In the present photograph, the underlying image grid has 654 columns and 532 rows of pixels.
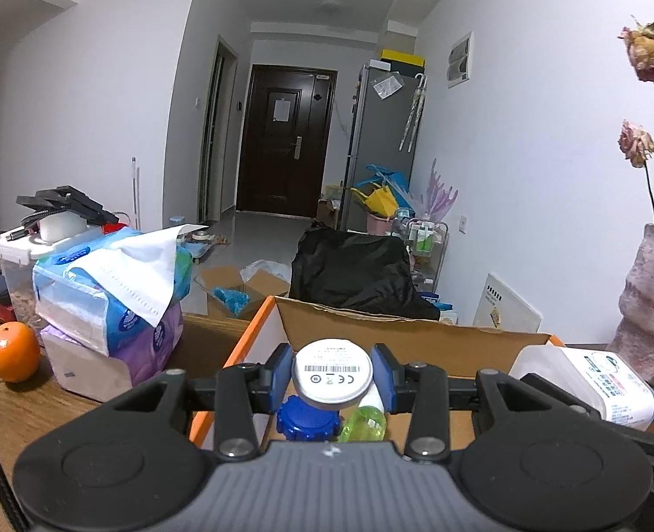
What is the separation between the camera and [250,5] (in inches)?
117.04

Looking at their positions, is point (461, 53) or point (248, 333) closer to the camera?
point (248, 333)

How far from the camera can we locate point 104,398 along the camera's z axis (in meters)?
0.224

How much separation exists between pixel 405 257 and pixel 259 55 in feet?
13.097

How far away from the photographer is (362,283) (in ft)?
4.512

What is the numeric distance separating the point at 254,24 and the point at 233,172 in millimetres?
2140

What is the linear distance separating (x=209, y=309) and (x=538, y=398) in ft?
5.423

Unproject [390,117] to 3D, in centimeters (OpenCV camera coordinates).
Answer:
(54.1, -128.5, 259.8)

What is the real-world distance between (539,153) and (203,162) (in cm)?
311.9

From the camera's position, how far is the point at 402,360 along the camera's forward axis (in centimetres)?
33.8

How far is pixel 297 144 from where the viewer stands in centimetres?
430.2

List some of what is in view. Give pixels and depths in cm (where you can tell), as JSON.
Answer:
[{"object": "small white round disc", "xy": [333, 375], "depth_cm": 12.8}, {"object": "yellow-green bottle", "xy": [366, 424], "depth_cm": 23.5}, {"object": "blue ribbed cap", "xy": [307, 419], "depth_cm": 24.4}, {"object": "worktop", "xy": [15, 408]}, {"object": "open box", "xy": [423, 334], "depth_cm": 32.5}]

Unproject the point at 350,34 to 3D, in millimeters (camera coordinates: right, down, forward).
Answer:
(300, -3086, 3567)

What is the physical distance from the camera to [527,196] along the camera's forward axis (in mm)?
1082

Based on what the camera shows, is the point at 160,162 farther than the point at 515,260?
Yes

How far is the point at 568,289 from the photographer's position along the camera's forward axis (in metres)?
0.817

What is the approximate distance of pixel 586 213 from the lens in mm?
752

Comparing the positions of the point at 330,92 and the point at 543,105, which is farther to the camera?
the point at 330,92
